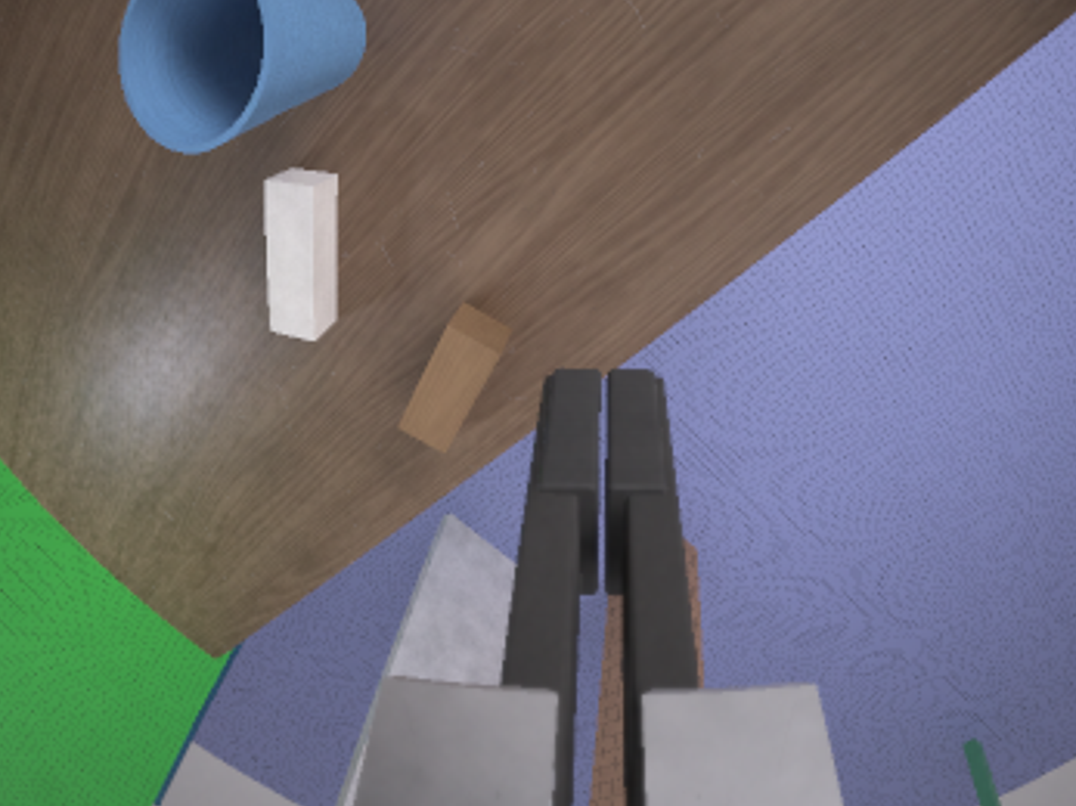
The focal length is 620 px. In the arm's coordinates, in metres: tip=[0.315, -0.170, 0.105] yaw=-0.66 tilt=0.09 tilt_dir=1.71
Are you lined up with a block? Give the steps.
Block: pixel (454, 376)
Where the gripper would land: (633, 181)
Gap right in the image ≈ -0.084 m
Gap up in the image ≈ -0.091 m
Image right, in the arm's axes = (cos(yaw), sin(yaw)) = (cos(-0.66), sin(-0.66)) = (0.790, -0.613)
Image up, in the arm's axes = (-sin(yaw), cos(yaw)) = (0.613, 0.790)
Move = gap right × image right + gap up × image up = -0.084 × (0.790, -0.613) + (-0.091) × (0.613, 0.790) = (-0.122, -0.020) m
Goal = tip + move = (0.315, -0.170) + (-0.122, -0.020) = (0.193, -0.190) m
Distance to move = √((-0.122)² + (-0.020)²) = 0.124 m
Lined up (within 0.02 m)? 0.124 ≥ 0.02, so no
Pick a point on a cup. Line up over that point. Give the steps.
Cup: pixel (218, 44)
Where the gripper would land: (633, 181)
Gap right in the image ≈ -0.179 m
Gap up in the image ≈ 0.075 m
Image right, in the arm's axes = (cos(yaw), sin(yaw)) = (cos(-0.66), sin(-0.66)) = (0.790, -0.613)
Image up, in the arm's axes = (-sin(yaw), cos(yaw)) = (0.613, 0.790)
Move = gap right × image right + gap up × image up = -0.179 × (0.790, -0.613) + 0.075 × (0.613, 0.790) = (-0.095, 0.169) m
Goal = tip + move = (0.315, -0.170) + (-0.095, 0.169) = (0.220, -0.001) m
Distance to move = √((-0.095)² + 0.169²) = 0.194 m
Already lined up (within 0.02 m)? 0.194 ≥ 0.02, so no
